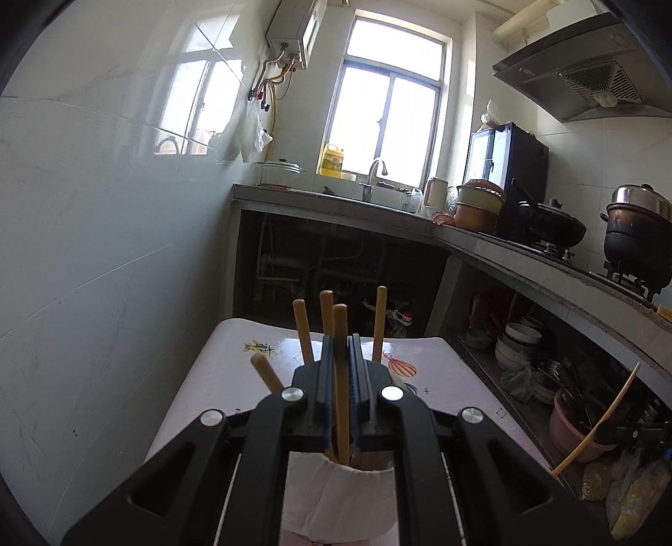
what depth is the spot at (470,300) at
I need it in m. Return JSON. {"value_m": 1.00}
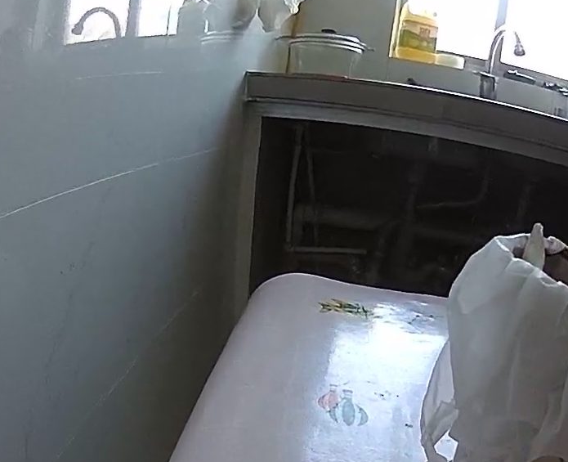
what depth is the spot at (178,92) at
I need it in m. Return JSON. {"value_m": 0.83}
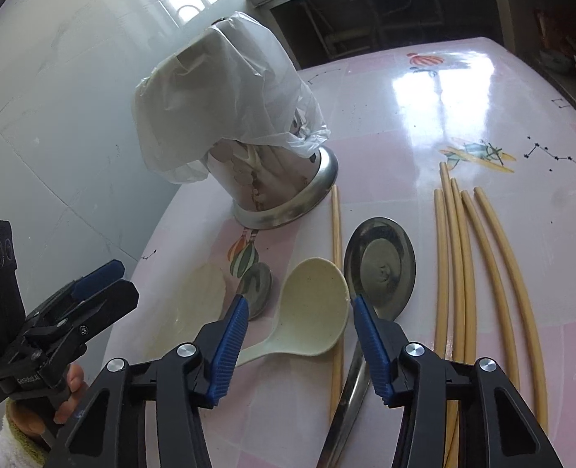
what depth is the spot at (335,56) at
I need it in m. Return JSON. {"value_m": 1.32}
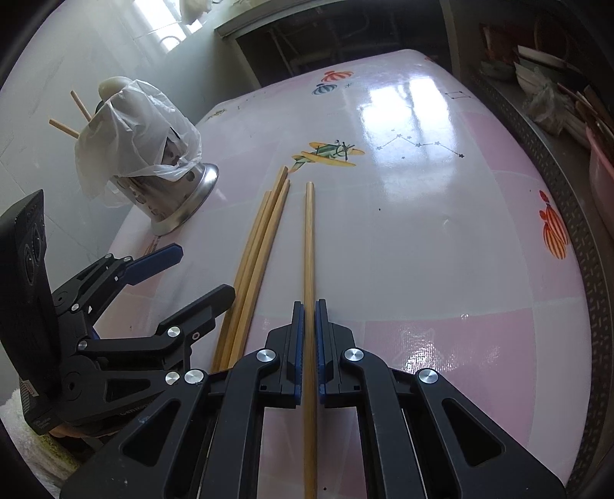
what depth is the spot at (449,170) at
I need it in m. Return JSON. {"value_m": 0.14}
